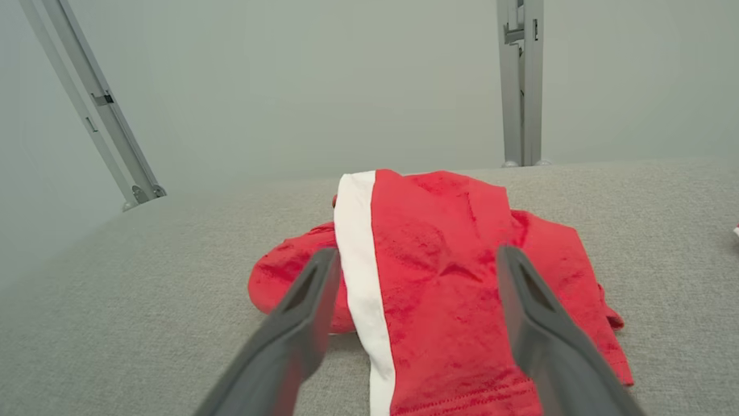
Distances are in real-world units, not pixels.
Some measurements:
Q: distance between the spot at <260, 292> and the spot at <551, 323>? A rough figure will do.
25cm or so.
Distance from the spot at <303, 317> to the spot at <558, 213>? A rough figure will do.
I get 33cm.
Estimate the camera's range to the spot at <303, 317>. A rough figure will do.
It's 9cm away.
